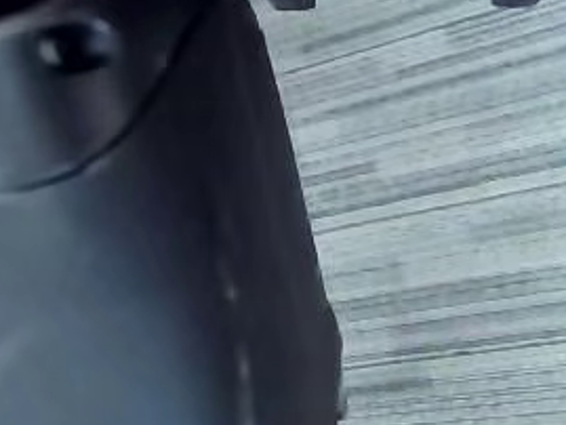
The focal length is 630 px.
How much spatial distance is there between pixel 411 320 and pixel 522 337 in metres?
0.11

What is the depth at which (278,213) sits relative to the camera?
3.38 inches

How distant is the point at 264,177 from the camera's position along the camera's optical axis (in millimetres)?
81

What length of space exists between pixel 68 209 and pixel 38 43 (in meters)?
0.02

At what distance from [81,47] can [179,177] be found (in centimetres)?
1.9

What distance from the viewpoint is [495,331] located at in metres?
0.61

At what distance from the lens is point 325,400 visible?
0.334 ft

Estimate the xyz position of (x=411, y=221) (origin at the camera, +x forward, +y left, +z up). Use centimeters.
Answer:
(64.2, -13.1, -1.0)

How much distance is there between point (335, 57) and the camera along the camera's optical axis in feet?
2.18

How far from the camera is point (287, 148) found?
8.8 centimetres

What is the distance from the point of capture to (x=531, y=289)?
0.59 metres

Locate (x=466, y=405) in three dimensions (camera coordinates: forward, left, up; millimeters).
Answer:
(637, -179, -185)

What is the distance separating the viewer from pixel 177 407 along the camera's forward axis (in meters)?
0.07

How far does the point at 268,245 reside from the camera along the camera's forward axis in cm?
8.3

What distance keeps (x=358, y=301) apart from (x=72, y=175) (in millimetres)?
640

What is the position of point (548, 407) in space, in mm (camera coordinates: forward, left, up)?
(598, -245, -178)
